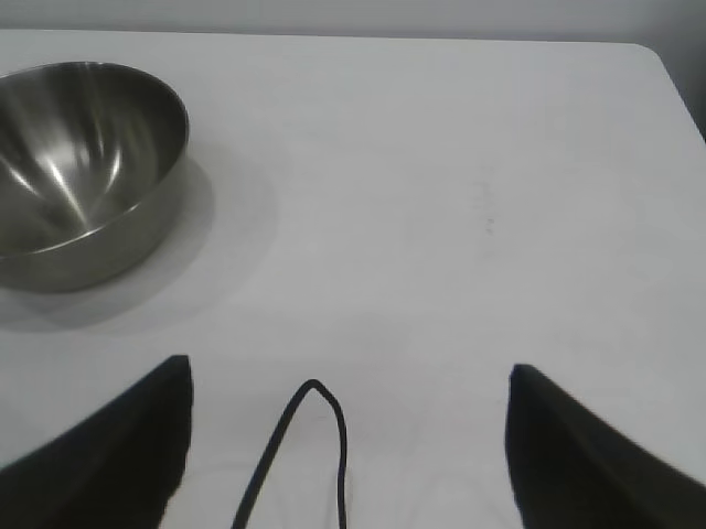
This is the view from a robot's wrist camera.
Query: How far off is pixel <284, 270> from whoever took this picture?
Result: Approximately 42.2 centimeters.
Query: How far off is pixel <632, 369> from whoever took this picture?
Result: Approximately 36.1 centimeters.
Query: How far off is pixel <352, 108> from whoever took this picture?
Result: Approximately 55.6 centimeters.
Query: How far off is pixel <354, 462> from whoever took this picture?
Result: Approximately 32.7 centimeters.
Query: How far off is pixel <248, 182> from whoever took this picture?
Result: Approximately 48.7 centimeters.
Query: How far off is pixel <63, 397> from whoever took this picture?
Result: Approximately 35.9 centimeters.
